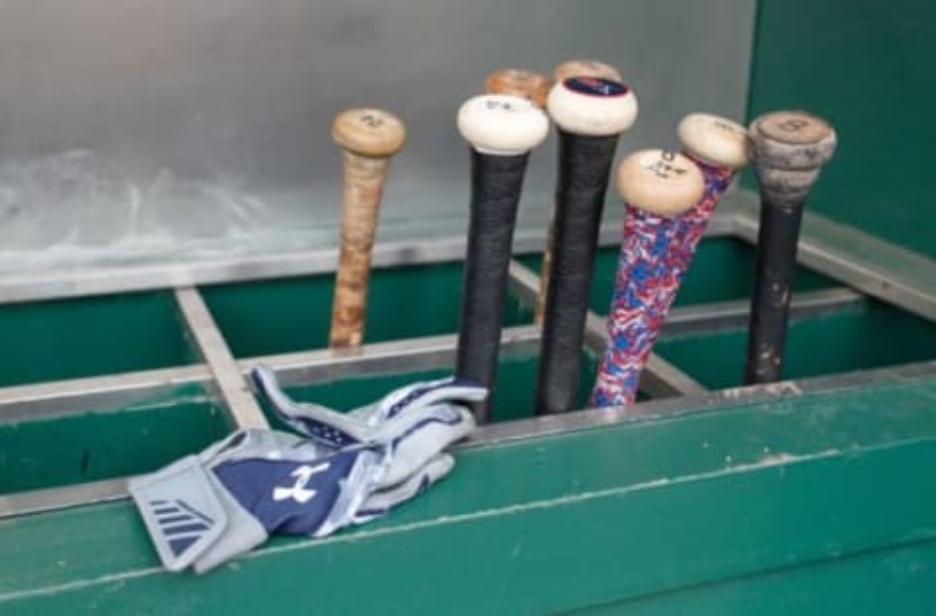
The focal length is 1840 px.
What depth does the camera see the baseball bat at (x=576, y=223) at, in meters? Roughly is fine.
1.15 m
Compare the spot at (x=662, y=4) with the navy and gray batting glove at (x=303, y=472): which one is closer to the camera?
The navy and gray batting glove at (x=303, y=472)
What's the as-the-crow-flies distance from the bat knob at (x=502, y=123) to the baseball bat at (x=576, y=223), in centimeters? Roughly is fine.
10 cm
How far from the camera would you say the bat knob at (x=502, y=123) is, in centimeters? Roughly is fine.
109 cm
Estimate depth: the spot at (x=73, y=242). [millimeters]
1463 mm
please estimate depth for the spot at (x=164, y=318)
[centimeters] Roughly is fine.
146 cm
